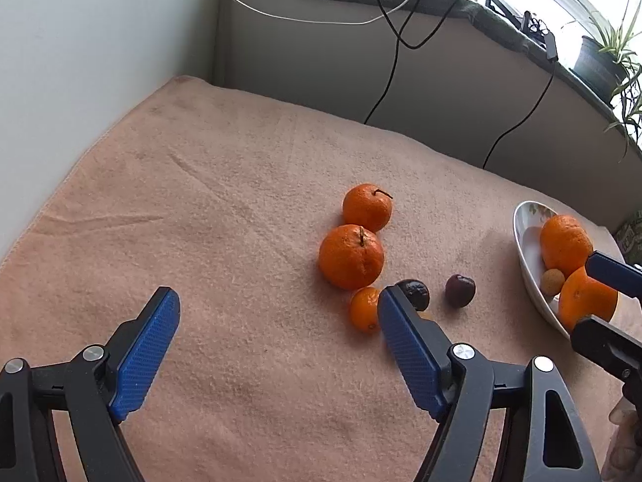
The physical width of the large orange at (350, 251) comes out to 4.1 centimetres.
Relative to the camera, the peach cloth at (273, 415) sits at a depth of 12.6 centimetres.
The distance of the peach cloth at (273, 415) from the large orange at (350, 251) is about 10.1 centimetres.
